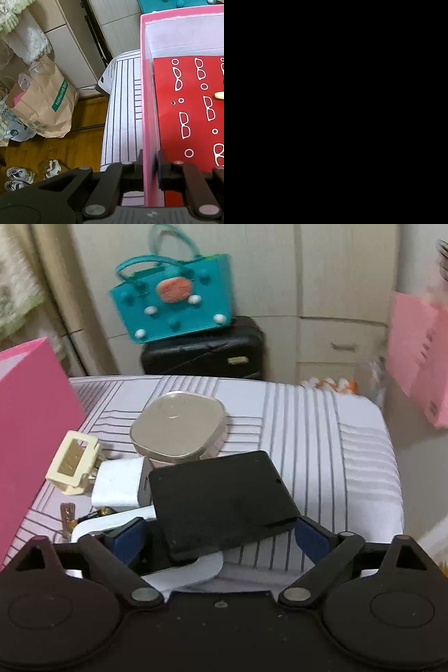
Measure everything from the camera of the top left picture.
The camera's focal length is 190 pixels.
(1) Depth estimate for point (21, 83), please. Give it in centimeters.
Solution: 89.8 cm
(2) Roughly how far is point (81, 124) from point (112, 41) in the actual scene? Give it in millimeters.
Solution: 522 mm
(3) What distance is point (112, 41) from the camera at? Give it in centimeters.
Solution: 90.2 cm
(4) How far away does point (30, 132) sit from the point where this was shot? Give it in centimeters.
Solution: 102.9 cm
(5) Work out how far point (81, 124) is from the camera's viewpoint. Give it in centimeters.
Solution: 116.8 cm
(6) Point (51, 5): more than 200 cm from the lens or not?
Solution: no
